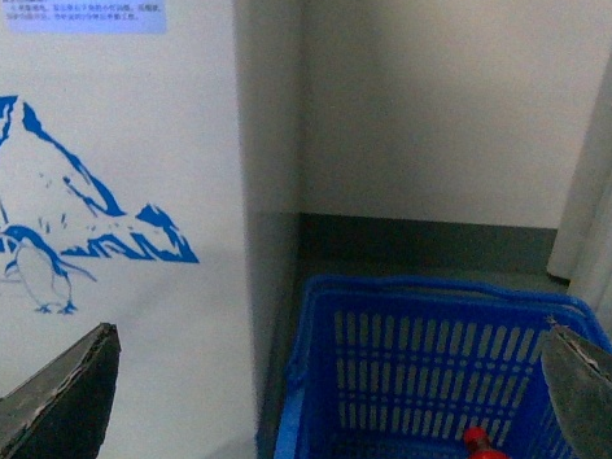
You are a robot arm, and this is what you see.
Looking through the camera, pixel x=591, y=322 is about 58.1 centimetres away.
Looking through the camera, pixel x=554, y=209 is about 94.6 centimetres away.
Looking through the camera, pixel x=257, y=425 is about 44.5 centimetres away.
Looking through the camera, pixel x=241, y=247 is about 35.0 centimetres away.
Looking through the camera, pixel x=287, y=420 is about 48.4 centimetres away.
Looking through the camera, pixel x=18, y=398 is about 7.5 centimetres away.
